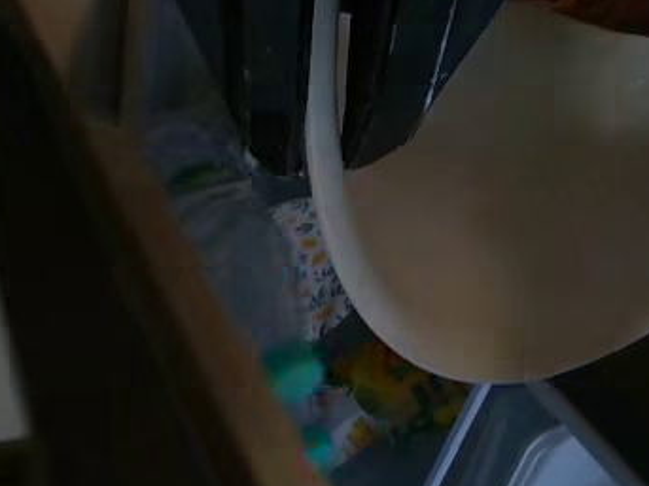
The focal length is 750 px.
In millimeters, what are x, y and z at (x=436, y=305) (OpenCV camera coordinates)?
(20, 12, 141)

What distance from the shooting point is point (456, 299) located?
0.15 meters

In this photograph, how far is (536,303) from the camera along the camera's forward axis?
0.17m

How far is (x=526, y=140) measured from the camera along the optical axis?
0.17 meters

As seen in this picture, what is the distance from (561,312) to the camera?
17.3 cm

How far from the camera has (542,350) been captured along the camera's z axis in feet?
0.57

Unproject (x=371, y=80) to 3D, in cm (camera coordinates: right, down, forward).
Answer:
(0.5, -1.8, 8.5)

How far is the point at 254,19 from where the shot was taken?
7.6 cm

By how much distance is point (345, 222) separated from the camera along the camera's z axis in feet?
0.33

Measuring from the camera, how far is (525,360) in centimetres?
17.3

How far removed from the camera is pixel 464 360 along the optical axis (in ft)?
0.50

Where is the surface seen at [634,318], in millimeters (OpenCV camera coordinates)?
(72, 18, 181)
